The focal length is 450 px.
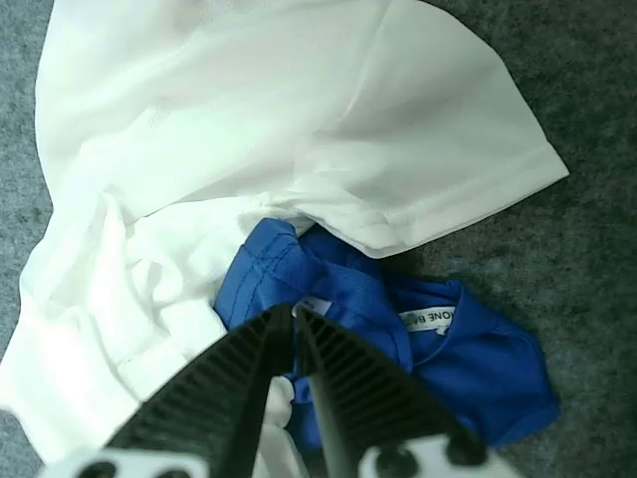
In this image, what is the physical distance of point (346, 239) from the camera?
0.167 meters

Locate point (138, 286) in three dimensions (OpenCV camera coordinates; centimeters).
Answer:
(-6.6, 1.7, 16.7)

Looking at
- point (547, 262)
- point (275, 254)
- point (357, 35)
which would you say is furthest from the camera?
point (547, 262)

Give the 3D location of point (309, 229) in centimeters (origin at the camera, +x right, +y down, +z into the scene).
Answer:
(-0.3, -0.4, 18.8)

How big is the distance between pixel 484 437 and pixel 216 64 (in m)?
0.192

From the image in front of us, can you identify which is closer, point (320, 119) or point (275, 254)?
point (275, 254)

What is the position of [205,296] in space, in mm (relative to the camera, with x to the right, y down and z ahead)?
(-42, 21, 168)

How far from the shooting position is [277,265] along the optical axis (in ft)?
0.495

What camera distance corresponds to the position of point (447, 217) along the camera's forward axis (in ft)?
0.615

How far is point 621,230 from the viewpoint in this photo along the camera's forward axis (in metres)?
0.198

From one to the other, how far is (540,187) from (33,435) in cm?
21.7

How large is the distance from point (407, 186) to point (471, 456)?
12.4 centimetres

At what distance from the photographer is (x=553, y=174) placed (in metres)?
0.185

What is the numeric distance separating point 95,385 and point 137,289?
0.038 metres

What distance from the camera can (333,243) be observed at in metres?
0.186

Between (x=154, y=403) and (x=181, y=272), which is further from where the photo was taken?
(x=181, y=272)

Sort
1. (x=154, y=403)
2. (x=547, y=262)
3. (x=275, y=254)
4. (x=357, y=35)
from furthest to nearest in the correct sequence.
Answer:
(x=547, y=262), (x=357, y=35), (x=275, y=254), (x=154, y=403)

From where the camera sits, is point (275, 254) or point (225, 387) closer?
point (225, 387)

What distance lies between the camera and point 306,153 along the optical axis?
0.184m

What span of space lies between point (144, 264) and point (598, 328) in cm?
20.2

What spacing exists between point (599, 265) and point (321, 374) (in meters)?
0.163

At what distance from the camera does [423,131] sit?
0.186m

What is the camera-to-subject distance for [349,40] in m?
0.173
